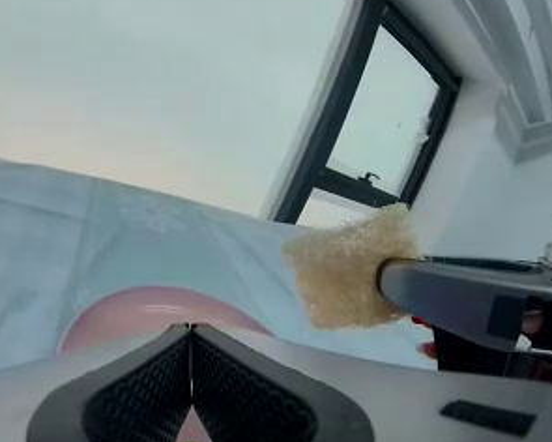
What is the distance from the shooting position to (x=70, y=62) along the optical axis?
0.636 m

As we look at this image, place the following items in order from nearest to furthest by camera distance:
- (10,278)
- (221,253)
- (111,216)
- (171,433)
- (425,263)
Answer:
(171,433), (425,263), (10,278), (111,216), (221,253)

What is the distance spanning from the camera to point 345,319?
0.182m

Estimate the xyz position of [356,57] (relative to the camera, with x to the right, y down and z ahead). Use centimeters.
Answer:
(37.2, -67.1, 110.2)

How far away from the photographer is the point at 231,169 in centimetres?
112.8

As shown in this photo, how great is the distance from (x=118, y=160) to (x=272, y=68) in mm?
692

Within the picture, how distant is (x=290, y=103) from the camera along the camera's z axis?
1135mm

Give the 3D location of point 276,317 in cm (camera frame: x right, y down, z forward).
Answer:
(0.4, 15.0, 44.3)

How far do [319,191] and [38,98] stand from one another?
125.4cm

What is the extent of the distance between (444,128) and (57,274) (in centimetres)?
202.2

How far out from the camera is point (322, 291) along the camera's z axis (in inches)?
7.32

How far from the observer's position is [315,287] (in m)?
0.187

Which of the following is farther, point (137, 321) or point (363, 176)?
point (363, 176)

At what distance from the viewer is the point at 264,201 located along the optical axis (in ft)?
4.249

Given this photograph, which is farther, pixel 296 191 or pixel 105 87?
pixel 296 191

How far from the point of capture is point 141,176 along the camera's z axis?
941 millimetres

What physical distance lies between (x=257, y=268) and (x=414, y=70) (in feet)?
4.827

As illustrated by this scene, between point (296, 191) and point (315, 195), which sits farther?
point (315, 195)

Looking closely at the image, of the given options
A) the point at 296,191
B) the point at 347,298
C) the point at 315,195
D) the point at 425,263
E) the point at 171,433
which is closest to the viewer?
the point at 171,433

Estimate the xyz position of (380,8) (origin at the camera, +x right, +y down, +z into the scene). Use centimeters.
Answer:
(51.9, -89.8, 106.4)

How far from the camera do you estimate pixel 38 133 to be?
0.675 metres

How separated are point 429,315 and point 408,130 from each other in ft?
5.551

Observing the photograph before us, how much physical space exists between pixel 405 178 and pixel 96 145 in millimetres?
1705
